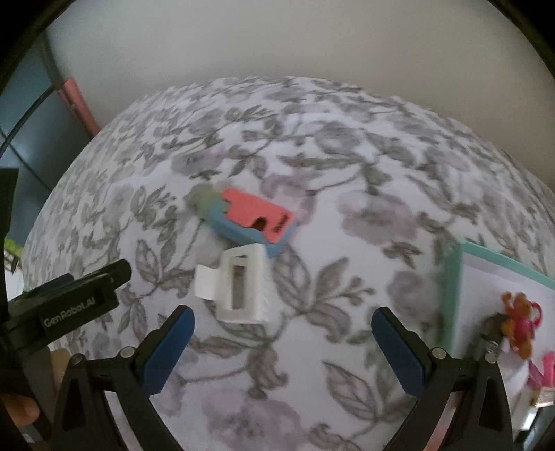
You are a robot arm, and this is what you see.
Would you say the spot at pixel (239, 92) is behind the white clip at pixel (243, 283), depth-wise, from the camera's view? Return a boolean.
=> True
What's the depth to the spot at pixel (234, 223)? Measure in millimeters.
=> 166 mm.
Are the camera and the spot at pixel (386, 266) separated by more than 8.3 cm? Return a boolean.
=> True
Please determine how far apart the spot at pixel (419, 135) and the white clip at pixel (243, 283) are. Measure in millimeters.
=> 288 mm.
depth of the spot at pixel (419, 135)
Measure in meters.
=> 0.219 m.
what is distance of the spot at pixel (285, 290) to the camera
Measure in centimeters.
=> 15.6 cm.
